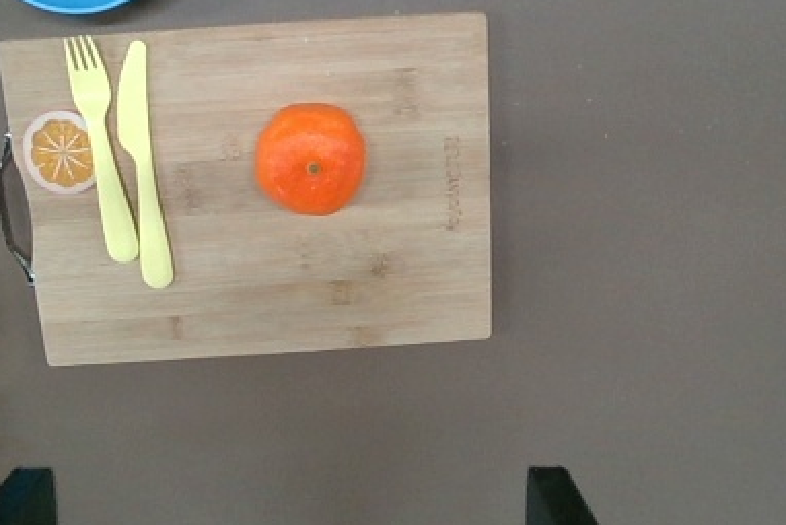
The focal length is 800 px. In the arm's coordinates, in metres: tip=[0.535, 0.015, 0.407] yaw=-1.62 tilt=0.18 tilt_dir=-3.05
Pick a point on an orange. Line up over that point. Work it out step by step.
Orange: pixel (311, 143)
Where the gripper would land: (313, 137)
Offset right in the picture ≈ -0.001 m
Offset up in the picture ≈ -0.003 m
Picture right, in the arm's axes = (cos(yaw), sin(yaw)) = (cos(-1.62), sin(-1.62)) = (-0.049, -0.999)
Picture up, in the arm's axes = (-sin(yaw), cos(yaw)) = (0.999, -0.049)
Move = offset right × picture right + offset up × picture up = -0.001 × (-0.049, -0.999) + (-0.003) × (0.999, -0.049) = (-0.003, 0.001) m
Goal = tip + move = (0.535, 0.015) + (-0.003, 0.001) = (0.532, 0.016) m
Length of the move = √((-0.003)² + 0.001²) = 0.003 m
Lined up before moving (within 0.02 m)? 0.003 < 0.02, so yes
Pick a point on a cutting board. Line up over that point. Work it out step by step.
Cutting board: pixel (385, 272)
Where the gripper would land: (313, 137)
Offset right in the picture ≈ 0.050 m
Offset up in the picture ≈ -0.113 m
Picture right, in the arm's axes = (cos(yaw), sin(yaw)) = (cos(-1.62), sin(-1.62)) = (-0.049, -0.999)
Picture up, in the arm's axes = (-sin(yaw), cos(yaw)) = (0.999, -0.049)
Move = offset right × picture right + offset up × picture up = 0.050 × (-0.049, -0.999) + (-0.113) × (0.999, -0.049) = (-0.115, -0.044) m
Goal = tip + move = (0.535, 0.015) + (-0.115, -0.044) = (0.420, -0.029) m
Length of the move = √((-0.115)² + (-0.044)²) = 0.123 m
Lined up before moving (within 0.02 m)? 0.123 ≥ 0.02, so no
